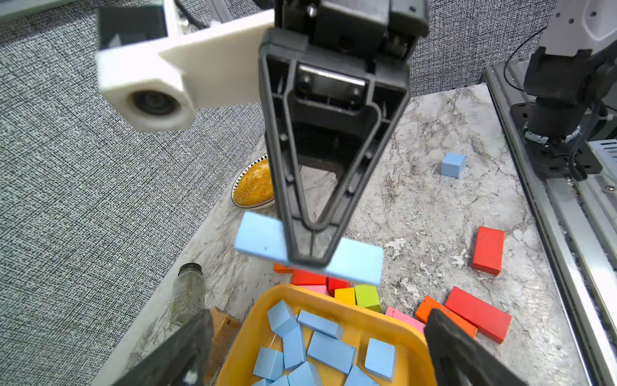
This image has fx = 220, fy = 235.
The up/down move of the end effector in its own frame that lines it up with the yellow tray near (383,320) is 13 centimeters down.
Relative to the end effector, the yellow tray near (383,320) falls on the right.
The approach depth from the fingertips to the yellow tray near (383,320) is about 9 centimeters.
